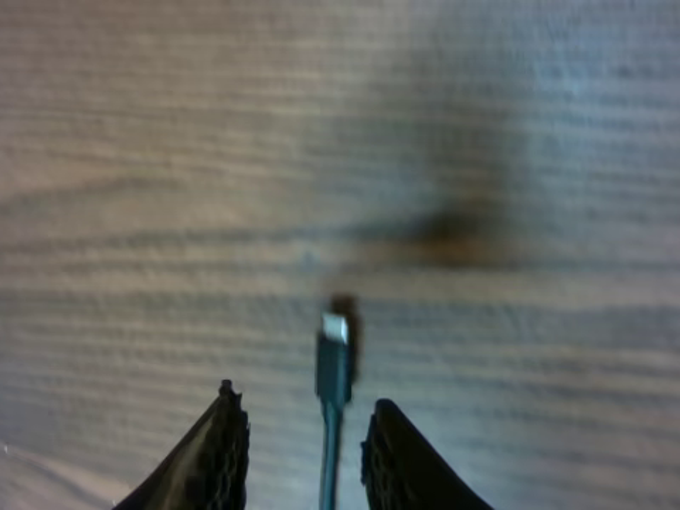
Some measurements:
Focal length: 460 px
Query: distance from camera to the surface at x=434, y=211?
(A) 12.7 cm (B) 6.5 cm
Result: A
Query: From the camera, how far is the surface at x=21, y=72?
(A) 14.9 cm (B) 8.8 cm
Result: A
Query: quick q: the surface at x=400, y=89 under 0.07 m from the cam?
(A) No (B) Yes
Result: A
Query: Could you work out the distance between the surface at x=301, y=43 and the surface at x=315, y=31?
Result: 0.5 cm
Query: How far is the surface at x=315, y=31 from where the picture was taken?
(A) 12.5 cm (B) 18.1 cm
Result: A
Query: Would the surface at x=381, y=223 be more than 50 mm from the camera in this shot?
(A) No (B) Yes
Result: B
